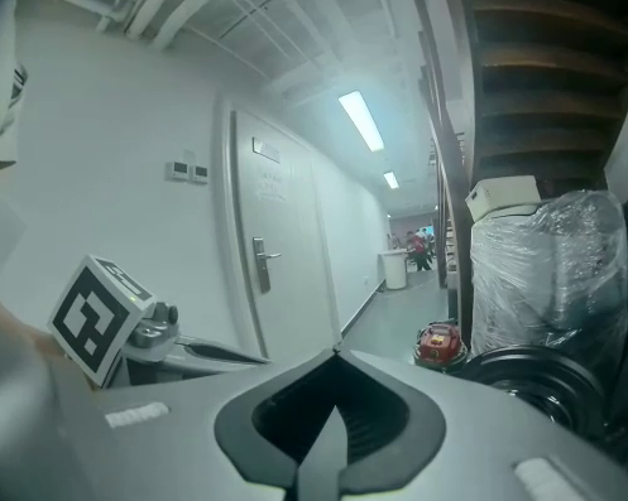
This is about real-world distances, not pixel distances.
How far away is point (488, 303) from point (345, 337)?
158.6 cm

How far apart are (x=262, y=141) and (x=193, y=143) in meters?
0.524

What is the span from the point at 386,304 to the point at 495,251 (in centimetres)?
238.7

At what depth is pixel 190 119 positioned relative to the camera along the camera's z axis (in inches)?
32.57

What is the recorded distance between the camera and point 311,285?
160.8cm

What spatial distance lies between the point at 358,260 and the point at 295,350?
1.745 meters

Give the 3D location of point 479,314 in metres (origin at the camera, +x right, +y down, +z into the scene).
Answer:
(0.828, 0.325, 0.716)

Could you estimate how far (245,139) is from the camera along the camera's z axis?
1.128m

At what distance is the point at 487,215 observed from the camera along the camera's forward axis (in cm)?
64.5

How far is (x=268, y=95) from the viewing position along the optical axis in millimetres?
1356

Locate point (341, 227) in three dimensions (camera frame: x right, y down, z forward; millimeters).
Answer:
(347, -290, 2375)

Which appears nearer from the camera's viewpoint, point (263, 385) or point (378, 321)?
point (263, 385)

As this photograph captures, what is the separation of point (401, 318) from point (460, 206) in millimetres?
1543

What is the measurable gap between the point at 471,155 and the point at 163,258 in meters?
1.723

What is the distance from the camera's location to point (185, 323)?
2.446 ft

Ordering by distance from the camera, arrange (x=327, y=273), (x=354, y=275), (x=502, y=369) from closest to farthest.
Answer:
1. (x=502, y=369)
2. (x=327, y=273)
3. (x=354, y=275)

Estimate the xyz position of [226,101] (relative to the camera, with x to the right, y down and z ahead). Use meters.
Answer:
(-0.564, -0.918, 0.988)

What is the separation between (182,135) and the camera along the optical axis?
798mm

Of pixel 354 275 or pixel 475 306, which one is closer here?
pixel 475 306

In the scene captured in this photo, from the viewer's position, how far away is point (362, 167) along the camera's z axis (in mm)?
3297

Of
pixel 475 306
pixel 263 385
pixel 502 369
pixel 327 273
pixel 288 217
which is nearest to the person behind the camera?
pixel 263 385

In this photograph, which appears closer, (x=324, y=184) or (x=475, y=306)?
(x=475, y=306)

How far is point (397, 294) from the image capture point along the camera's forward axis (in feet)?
10.141
